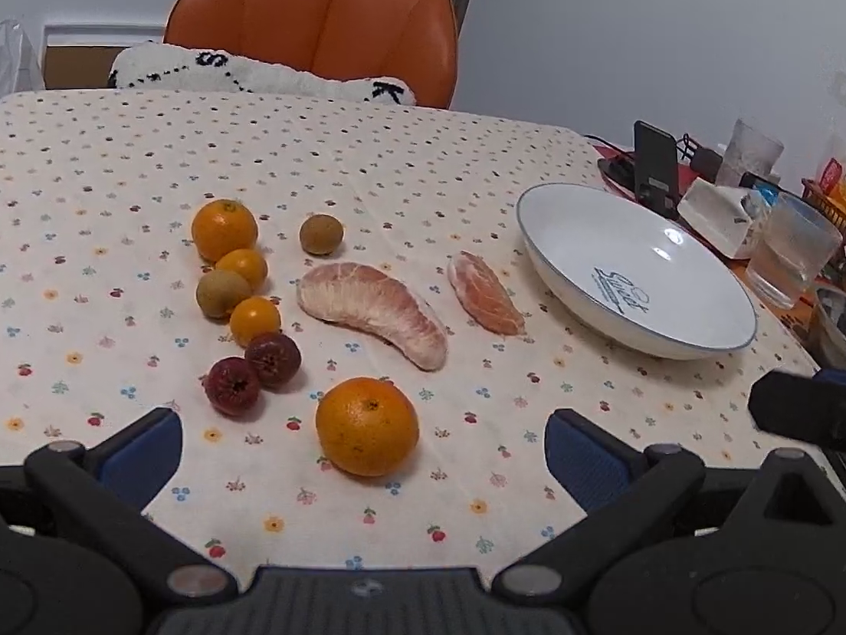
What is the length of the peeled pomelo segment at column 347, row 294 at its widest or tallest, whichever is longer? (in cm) ~8.6 centimetres
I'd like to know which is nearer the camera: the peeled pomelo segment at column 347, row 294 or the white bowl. the peeled pomelo segment
